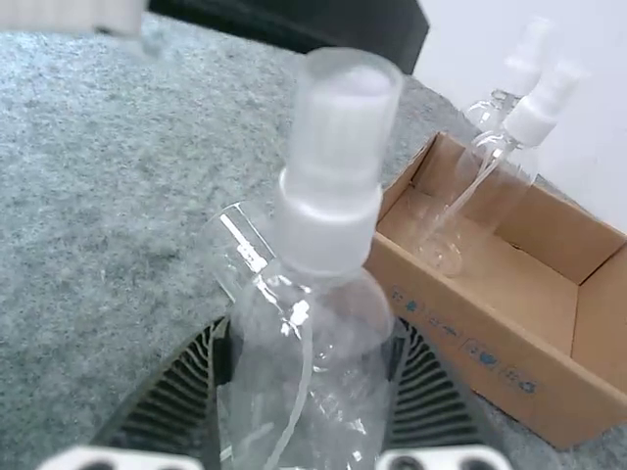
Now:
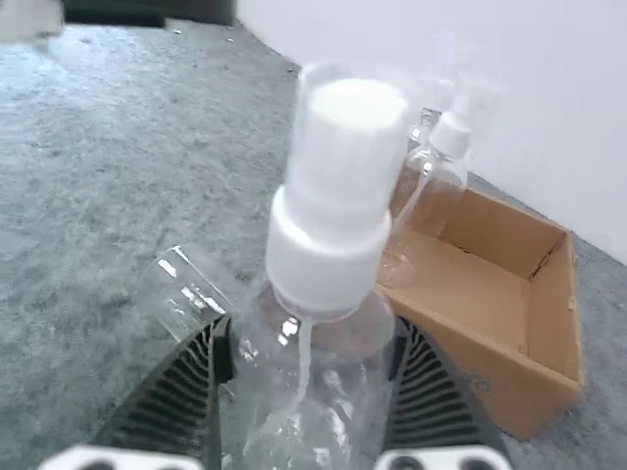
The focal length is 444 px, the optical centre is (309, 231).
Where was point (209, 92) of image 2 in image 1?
[265, 51]
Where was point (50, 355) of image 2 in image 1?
[100, 298]
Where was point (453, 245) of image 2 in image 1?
[501, 238]
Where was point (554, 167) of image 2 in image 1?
[613, 169]
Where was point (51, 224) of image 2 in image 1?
[105, 169]
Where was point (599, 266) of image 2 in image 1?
out of view
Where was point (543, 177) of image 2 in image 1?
[599, 178]
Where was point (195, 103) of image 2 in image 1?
[251, 61]
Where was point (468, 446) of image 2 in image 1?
on the gripper
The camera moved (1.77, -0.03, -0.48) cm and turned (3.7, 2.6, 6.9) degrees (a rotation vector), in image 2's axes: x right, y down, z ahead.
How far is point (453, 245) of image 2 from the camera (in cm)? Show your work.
Same point in image 1: (501, 238)
Lens distortion: small
With the camera's turn undone = (501, 238) rotated by (-3.7, -2.6, -6.9) degrees = (479, 245)
Parallax in x = 479 - 453 = 26 px
Pixels from centre = 479 - 309 = 170 px
Depth = (focal length * move right - pixels from centre * move ahead) / parallax = (444 * 1.77 - 170 * (-0.48)) / 26 = (785.88 - (-81.6)) / 26 = 867.48 / 26 = 33.4 cm
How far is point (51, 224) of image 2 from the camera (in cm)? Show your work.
Same point in image 1: (105, 169)
Lens distortion: small
With the camera's turn undone = (105, 169) rotated by (-3.7, -2.6, -6.9) degrees = (77, 223)
Parallax in x = 77 - 51 = 26 px
Pixels from centre = 77 - 309 = -232 px
Depth = (focal length * move right - pixels from centre * move ahead) / parallax = (444 * 1.77 - (-232) * (-0.48)) / 26 = (785.88 - 111.36) / 26 = 674.52 / 26 = 25.9 cm
